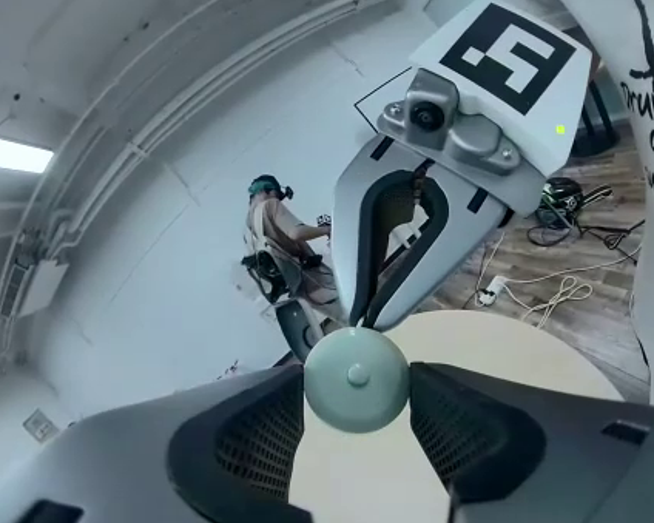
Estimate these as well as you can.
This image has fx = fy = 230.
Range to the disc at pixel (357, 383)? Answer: 3.3 inches
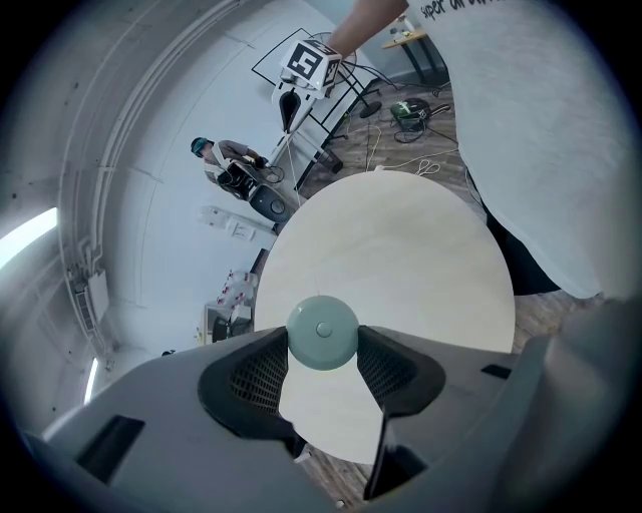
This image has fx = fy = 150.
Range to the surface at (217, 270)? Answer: 102.0 inches
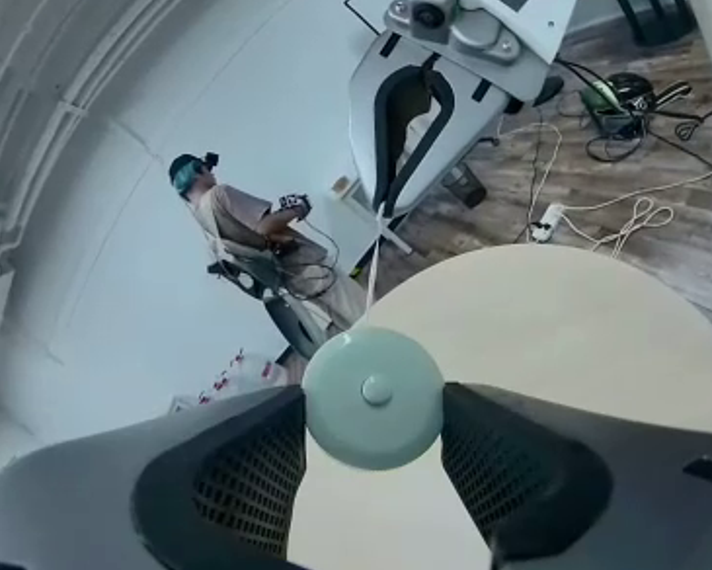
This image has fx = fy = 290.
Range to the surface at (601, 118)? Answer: 48.9 inches
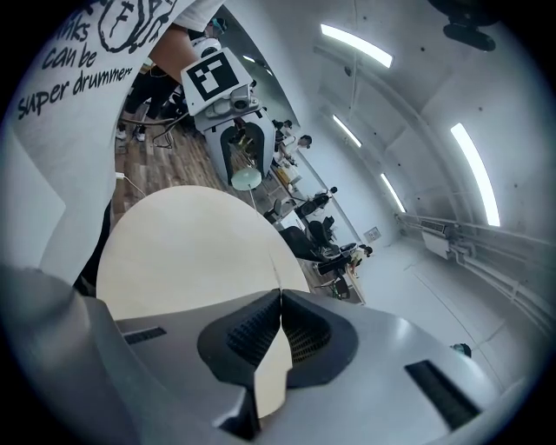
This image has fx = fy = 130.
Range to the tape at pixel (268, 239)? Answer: 32.9 inches
